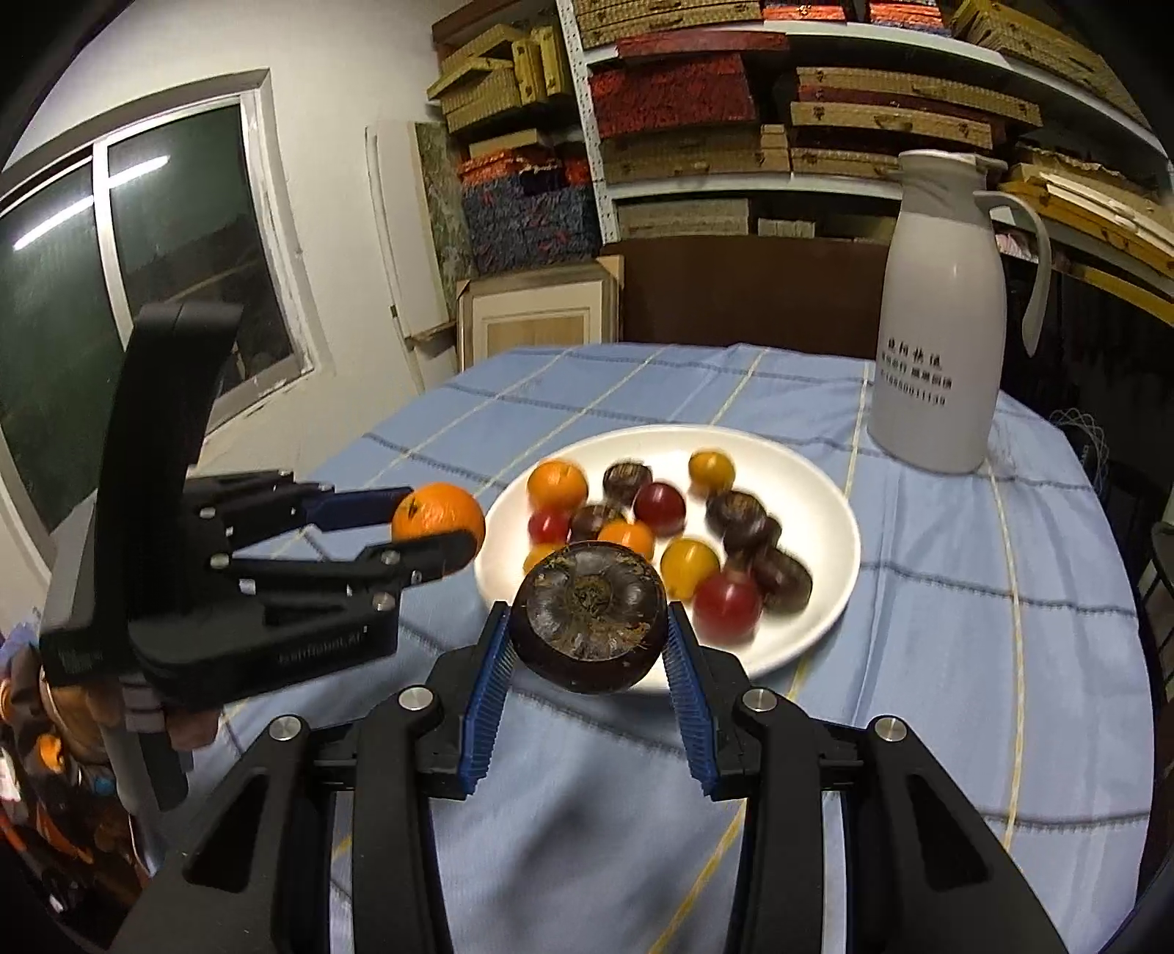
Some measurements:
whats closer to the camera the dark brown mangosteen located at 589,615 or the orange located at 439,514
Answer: The dark brown mangosteen is closer to the camera.
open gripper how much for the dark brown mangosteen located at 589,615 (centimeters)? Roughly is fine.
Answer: I'd put it at 4 cm.
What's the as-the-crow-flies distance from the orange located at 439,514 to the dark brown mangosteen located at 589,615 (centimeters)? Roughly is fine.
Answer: About 10 cm apart.
